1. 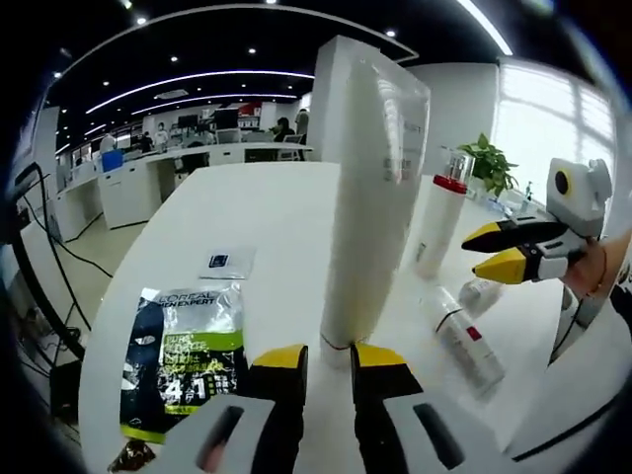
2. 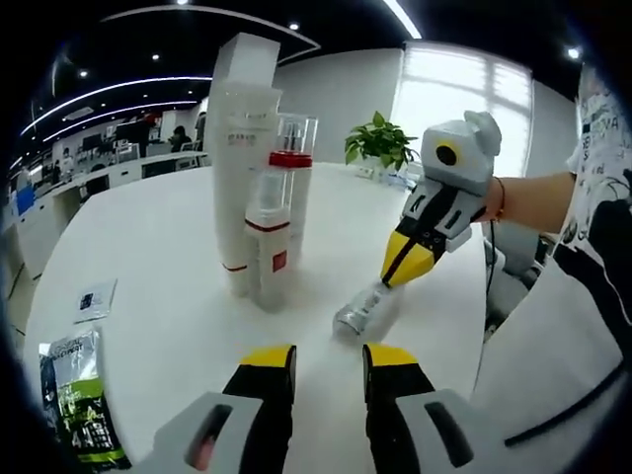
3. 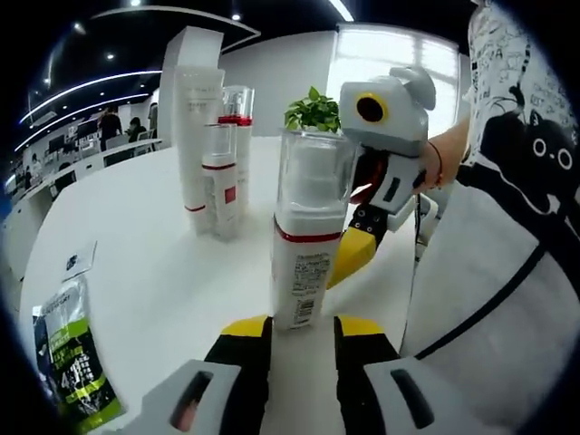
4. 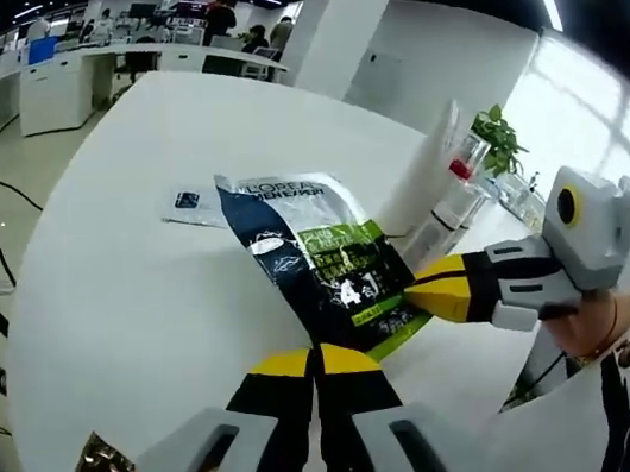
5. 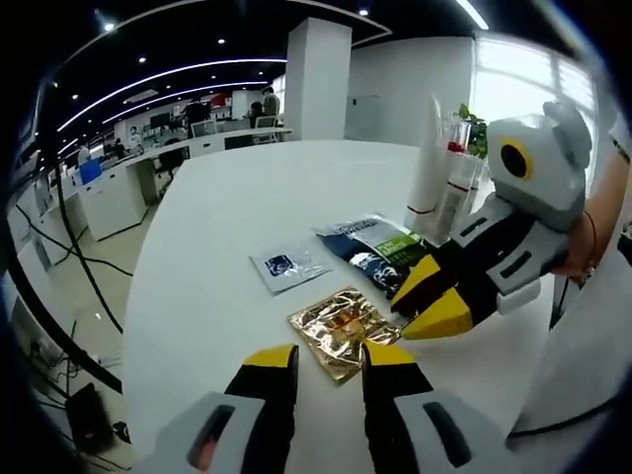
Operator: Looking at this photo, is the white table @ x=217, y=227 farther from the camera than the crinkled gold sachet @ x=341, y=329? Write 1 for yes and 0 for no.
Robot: 1
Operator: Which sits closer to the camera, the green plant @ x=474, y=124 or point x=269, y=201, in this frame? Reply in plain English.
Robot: I'd say point x=269, y=201.
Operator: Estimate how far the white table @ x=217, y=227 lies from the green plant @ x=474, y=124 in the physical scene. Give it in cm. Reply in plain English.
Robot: 125.7 centimetres or so.
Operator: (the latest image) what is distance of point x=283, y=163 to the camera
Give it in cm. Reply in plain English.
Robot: Approximately 53.7 centimetres.
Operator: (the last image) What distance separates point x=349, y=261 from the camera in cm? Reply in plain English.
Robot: About 20.5 centimetres from the camera.
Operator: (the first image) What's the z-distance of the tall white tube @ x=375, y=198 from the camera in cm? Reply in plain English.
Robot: It's roughly 7.3 centimetres from the lens.
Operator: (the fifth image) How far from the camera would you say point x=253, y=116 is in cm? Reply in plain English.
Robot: Roughly 271.7 centimetres from the viewpoint.
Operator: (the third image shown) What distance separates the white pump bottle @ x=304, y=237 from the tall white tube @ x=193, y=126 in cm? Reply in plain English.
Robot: My estimate is 15.8 centimetres.
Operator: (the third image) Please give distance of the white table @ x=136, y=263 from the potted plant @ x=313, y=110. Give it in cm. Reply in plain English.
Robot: Straight line: 110.4 centimetres.
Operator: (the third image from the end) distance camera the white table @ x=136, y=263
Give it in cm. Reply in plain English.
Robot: Around 14.1 centimetres.
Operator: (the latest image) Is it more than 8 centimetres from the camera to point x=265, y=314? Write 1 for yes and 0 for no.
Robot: 1
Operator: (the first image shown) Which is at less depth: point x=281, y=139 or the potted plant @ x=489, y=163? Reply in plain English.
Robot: I'd say the potted plant @ x=489, y=163.
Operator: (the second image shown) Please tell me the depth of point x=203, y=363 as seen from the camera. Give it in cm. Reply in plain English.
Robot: It's 11.7 centimetres away.
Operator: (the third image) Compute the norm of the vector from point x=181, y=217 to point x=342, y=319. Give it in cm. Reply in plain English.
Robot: Approximately 23.3 centimetres.
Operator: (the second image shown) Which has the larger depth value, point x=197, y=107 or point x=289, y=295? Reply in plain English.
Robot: Point x=197, y=107 is deeper.
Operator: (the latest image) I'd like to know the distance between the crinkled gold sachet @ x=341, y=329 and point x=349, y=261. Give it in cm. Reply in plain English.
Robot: I'd say 7.9 centimetres.
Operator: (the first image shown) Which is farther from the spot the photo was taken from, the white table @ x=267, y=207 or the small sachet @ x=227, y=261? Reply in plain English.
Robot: Farther: the white table
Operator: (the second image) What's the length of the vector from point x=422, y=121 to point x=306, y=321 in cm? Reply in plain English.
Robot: Roughly 252.8 centimetres.
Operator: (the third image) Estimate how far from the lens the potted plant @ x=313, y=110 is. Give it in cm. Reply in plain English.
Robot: Around 94.2 centimetres.
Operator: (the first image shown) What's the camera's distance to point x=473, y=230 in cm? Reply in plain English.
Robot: Somewhere near 45.2 centimetres.
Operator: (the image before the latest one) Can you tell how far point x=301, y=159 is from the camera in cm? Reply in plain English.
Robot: It's about 38.3 centimetres away.
